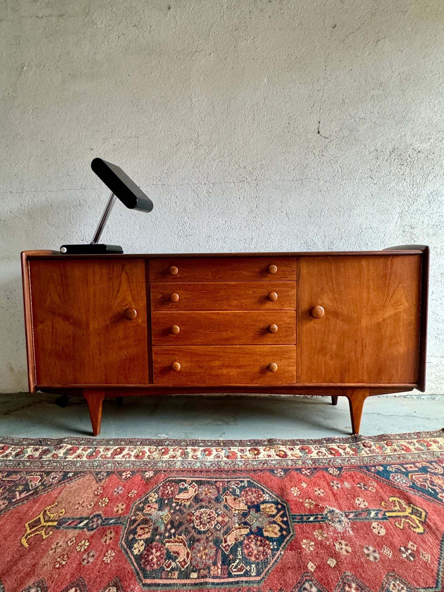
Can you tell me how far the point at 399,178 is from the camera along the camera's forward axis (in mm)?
2010

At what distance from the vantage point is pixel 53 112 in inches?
81.3

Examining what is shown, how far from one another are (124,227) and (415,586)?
2047 mm

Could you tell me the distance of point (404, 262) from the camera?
57.7 inches

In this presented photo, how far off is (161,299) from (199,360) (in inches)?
13.3

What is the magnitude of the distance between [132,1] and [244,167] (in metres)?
1.19

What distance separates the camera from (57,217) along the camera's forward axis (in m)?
2.11

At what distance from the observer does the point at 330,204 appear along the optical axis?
2037mm

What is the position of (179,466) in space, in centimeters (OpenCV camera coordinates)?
(-17, 70, 136)

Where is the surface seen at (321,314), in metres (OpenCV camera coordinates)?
(0.45, 0.08, 1.50)

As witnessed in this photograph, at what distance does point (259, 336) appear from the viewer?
5.04 feet

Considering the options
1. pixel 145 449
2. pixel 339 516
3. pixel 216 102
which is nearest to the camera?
pixel 339 516

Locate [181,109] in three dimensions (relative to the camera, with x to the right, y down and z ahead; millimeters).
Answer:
(-249, -1144, 2027)

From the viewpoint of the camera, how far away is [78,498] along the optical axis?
1189 millimetres

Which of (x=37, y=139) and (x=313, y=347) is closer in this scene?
(x=313, y=347)

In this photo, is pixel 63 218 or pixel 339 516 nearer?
pixel 339 516

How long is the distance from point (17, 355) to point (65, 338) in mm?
893

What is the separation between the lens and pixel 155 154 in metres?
2.06

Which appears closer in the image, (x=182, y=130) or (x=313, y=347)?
(x=313, y=347)

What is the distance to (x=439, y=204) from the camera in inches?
79.3

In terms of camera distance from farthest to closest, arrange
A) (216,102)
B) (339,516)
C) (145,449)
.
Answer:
(216,102)
(145,449)
(339,516)

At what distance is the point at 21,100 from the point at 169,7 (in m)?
1.07

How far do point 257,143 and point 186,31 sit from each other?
0.79 meters
